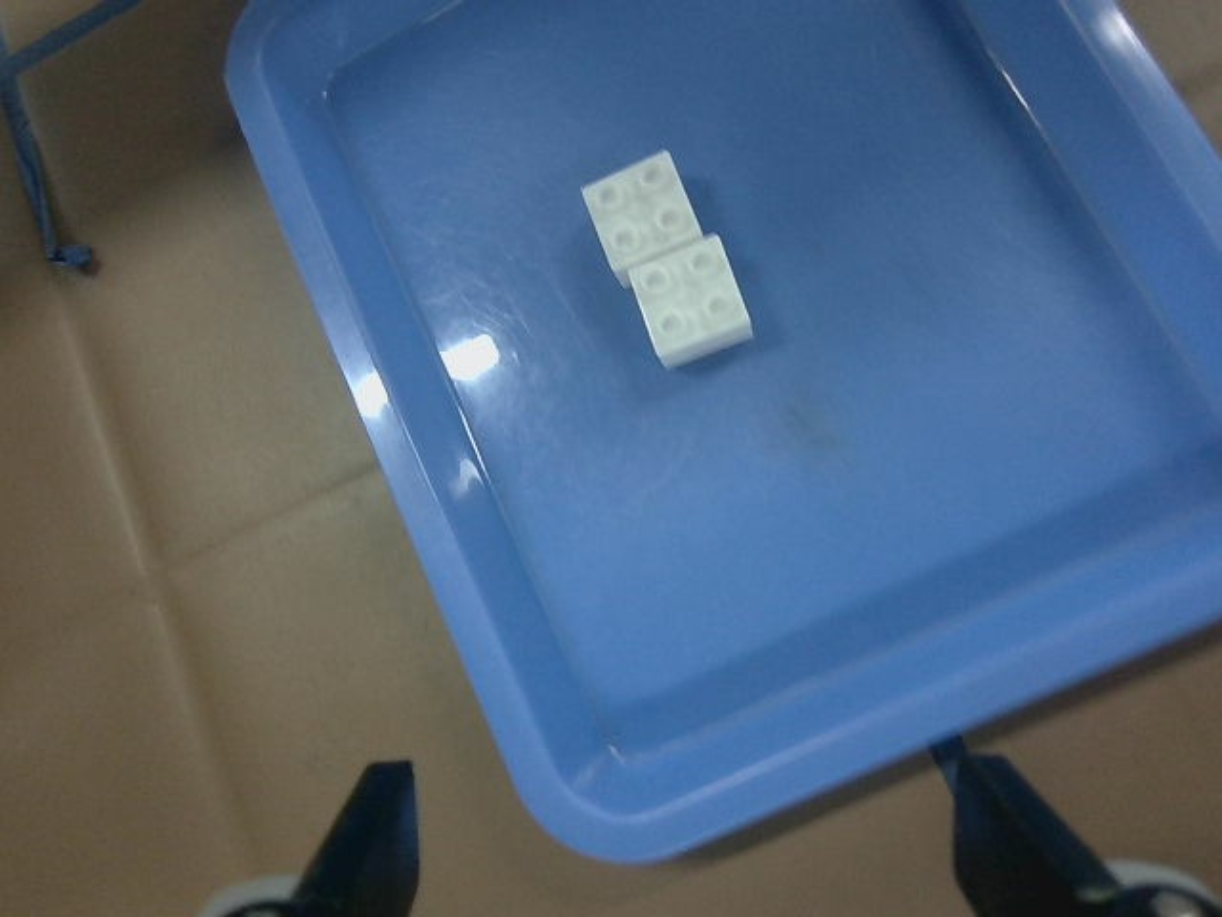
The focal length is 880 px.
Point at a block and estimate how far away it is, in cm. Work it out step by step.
Pixel: (642, 214)
Endpoints: (601, 238), (686, 199)
Span in pixels = √((686 − 601)² + (238 − 199)²) = 94 px
Actual span ≈ 3.1 cm
Distance from the camera = focal length × actual span ÷ span in pixels = 880 × 3.1 ÷ 94 = 29.0 cm
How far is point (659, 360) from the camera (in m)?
0.30
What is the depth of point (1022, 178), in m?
0.29
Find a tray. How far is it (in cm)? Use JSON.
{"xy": [760, 568], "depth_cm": 28.8}
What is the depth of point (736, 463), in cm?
29.4
